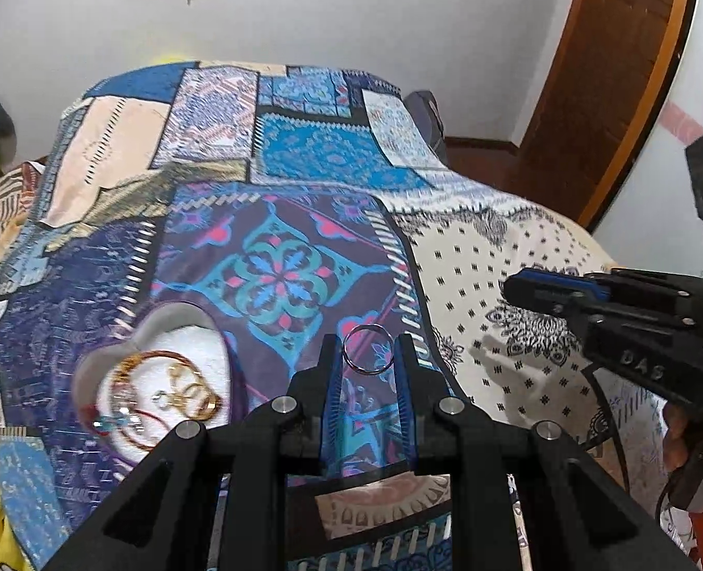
What's the depth of the surface at <337, 530> in this frame?
[1] 130 mm
[2] 212 mm
Answer: 1
Would the surface at <199, 216> be farther from the viewpoint than the surface at <448, 529>?
[1] Yes
[2] No
Answer: 1
So how far away from us is the surface at <198, 356> in this picture?
[1] 335 mm
[2] 732 mm
[3] 153 mm
[4] 70 mm
Answer: 3
